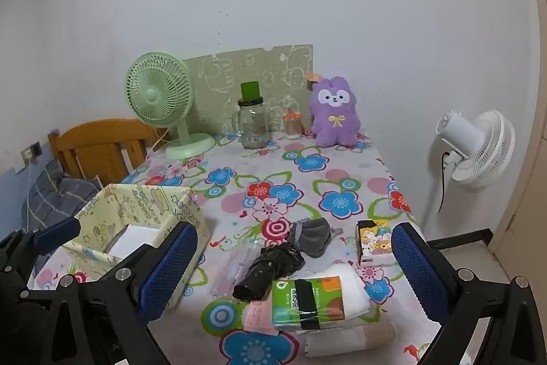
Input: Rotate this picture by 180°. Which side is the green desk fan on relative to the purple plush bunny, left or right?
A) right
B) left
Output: A) right
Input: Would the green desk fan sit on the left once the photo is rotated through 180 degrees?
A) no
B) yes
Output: A) no
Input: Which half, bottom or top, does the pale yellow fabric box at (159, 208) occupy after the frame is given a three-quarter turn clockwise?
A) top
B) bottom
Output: B) bottom
